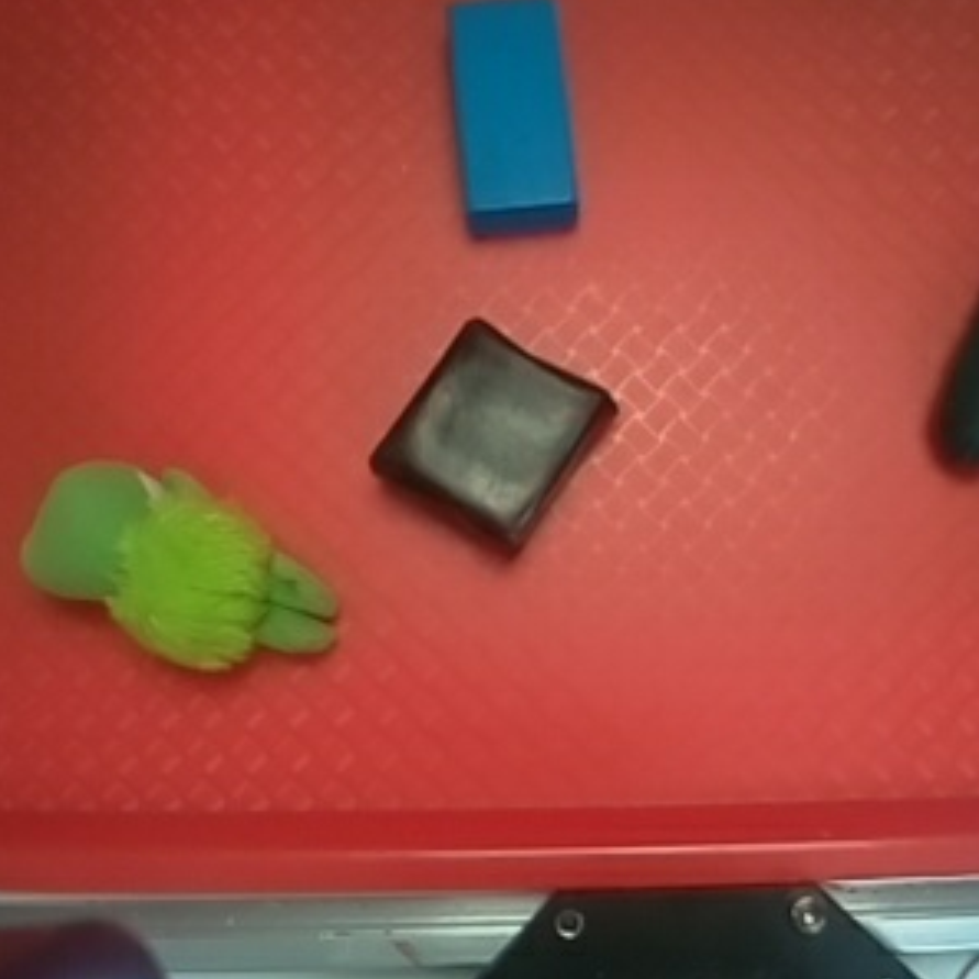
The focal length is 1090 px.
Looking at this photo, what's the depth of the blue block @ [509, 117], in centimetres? I'd estimate 27.6cm.
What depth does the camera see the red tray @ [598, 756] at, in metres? I'd estimate 0.278m.
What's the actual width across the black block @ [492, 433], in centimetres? I'd estimate 4.1cm.
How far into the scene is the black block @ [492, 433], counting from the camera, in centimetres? I'd say 26.3cm.
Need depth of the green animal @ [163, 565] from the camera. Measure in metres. The camera is 0.244m from the green animal @ [163, 565].
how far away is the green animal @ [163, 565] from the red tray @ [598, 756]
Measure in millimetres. The distance is about 114mm.
